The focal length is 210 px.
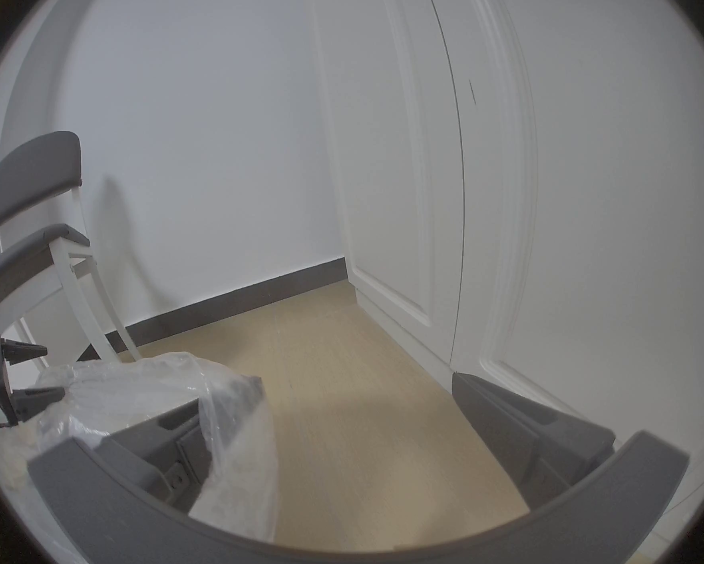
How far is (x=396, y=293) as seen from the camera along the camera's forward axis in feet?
1.289

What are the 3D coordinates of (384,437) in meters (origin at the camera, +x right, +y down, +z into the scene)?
(0.051, 0.251, 0.288)

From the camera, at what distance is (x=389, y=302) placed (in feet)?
1.385

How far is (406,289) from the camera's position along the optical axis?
351 millimetres

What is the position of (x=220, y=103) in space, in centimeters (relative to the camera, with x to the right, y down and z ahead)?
(-42.0, -56.3, 45.4)

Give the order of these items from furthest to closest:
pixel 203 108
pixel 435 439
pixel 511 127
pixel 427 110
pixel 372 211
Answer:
pixel 203 108, pixel 372 211, pixel 435 439, pixel 427 110, pixel 511 127

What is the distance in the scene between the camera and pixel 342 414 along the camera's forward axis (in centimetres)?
33.7

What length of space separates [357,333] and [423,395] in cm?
23.8

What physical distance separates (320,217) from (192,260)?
1.548ft

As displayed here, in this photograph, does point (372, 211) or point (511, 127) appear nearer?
point (511, 127)

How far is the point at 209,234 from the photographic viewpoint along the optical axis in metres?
0.589

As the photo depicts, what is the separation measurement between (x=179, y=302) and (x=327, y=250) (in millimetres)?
582

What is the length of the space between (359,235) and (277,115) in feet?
1.699

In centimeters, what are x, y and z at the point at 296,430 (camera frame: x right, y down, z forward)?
(-9.9, 26.1, 31.5)

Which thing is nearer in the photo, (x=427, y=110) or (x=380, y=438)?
(x=427, y=110)

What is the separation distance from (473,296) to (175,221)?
801mm

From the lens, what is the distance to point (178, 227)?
53.7cm

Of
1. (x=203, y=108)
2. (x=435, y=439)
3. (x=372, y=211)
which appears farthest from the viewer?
(x=203, y=108)

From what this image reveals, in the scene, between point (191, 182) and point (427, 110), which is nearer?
point (427, 110)

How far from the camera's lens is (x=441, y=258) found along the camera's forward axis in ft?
0.823

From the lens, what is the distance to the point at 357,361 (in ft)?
1.475

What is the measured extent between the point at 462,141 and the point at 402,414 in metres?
0.400

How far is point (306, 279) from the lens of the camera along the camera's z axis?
0.783 meters
